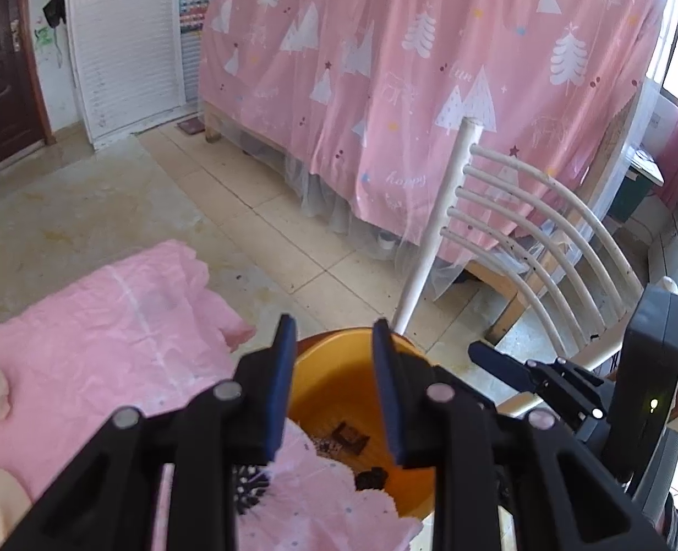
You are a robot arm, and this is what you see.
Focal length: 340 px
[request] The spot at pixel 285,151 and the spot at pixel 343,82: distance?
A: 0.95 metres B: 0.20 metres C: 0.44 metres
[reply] C: 0.44 metres
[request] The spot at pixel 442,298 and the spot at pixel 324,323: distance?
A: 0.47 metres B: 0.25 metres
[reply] A: 0.47 metres
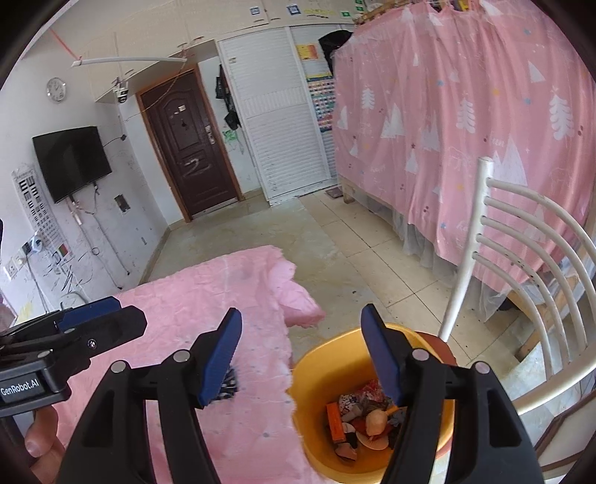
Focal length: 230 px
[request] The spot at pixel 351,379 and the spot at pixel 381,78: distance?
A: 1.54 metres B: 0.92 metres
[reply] A: 1.54 metres
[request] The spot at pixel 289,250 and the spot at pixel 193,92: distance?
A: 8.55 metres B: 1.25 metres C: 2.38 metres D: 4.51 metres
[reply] C: 2.38 metres
